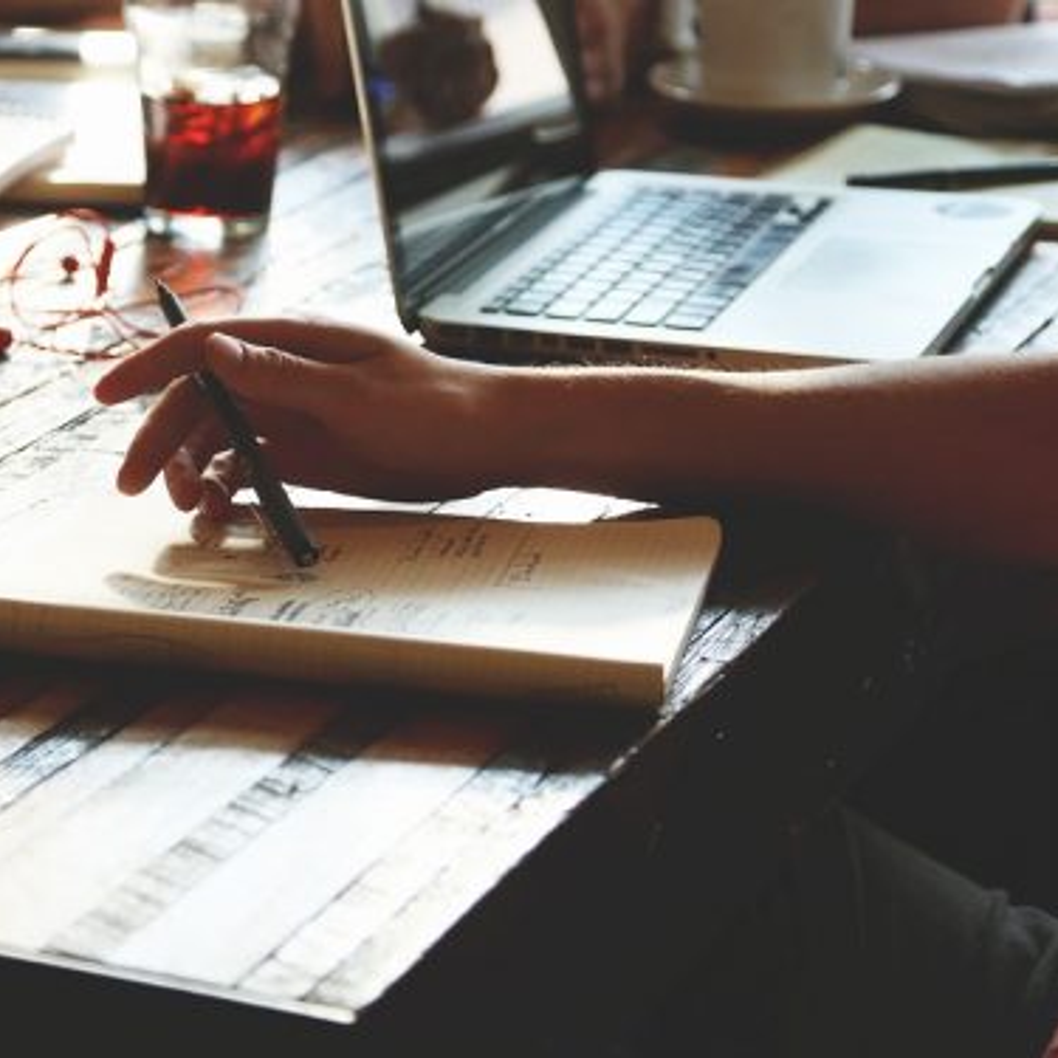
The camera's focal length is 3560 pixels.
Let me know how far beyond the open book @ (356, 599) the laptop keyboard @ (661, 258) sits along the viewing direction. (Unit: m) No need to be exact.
0.4 metres
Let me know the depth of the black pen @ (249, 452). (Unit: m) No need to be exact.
1.3 metres
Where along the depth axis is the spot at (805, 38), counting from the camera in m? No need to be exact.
2.0 metres
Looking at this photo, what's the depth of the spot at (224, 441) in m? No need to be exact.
1.3 metres
